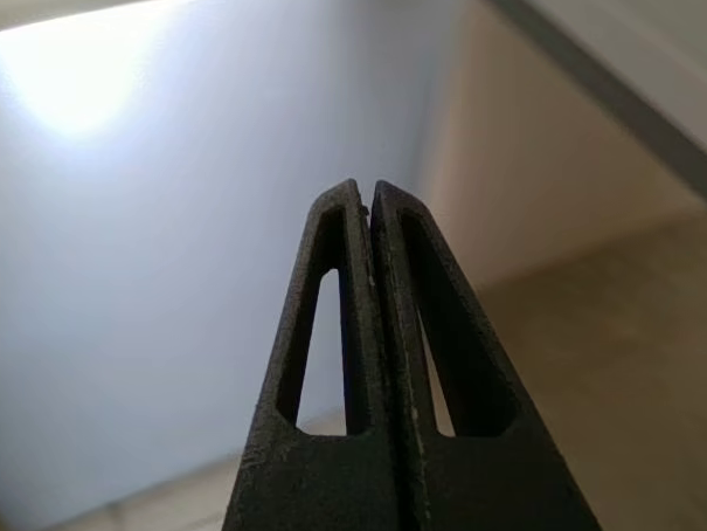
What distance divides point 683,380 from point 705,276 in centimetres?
27.0

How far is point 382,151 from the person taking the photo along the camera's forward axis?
2.881 feet

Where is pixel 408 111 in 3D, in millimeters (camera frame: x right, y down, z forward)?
(59, -176, 856)

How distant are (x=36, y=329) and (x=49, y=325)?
14 millimetres

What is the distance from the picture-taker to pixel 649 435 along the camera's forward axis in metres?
1.288

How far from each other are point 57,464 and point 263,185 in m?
0.484

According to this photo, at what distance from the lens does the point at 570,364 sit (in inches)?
54.07

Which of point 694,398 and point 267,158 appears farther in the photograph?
point 694,398

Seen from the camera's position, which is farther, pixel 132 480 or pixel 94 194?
pixel 132 480

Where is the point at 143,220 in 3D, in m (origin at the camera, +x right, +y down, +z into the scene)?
(-0.221, -0.047, 0.768)

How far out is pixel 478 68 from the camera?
0.986 metres

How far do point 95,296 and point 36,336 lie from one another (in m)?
0.079

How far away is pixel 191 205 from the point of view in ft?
2.586

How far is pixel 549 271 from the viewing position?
4.937 ft

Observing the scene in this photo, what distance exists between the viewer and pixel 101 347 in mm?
865

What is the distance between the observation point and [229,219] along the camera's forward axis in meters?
0.829

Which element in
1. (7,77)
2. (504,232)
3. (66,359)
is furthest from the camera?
(504,232)

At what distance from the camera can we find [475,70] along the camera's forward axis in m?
0.987

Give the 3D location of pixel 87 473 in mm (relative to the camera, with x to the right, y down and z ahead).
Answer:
(-369, 285, 1021)

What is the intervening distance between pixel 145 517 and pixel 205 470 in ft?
0.363

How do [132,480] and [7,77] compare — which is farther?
[132,480]

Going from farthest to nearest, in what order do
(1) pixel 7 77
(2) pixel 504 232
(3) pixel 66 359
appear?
(2) pixel 504 232
(3) pixel 66 359
(1) pixel 7 77

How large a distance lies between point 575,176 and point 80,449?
875 mm
